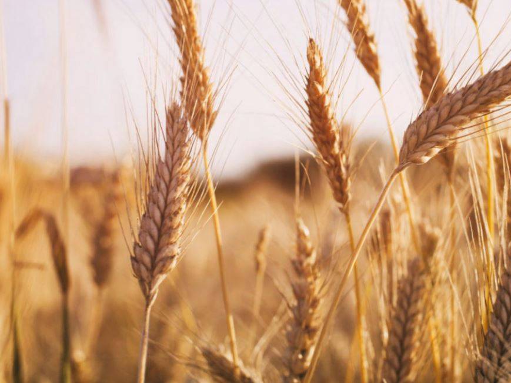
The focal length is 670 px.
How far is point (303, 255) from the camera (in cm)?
33.3
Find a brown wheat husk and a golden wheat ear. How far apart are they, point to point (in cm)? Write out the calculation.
Brown wheat husk: pixel (164, 207), depth ≈ 27.5 cm
Golden wheat ear: pixel (473, 104), depth ≈ 27.4 cm
Difference in the image plane ≈ 13.3 cm
Depth difference = 27.5 − 27.4 = 0.1 cm
Total distance = √(difference in the image plane² + depth difference²) = √(13.3² + 0.1²) = 13.3 cm
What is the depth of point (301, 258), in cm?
33.4
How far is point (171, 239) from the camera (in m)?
0.27
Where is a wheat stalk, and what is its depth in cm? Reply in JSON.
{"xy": [332, 163], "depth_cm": 30.2}
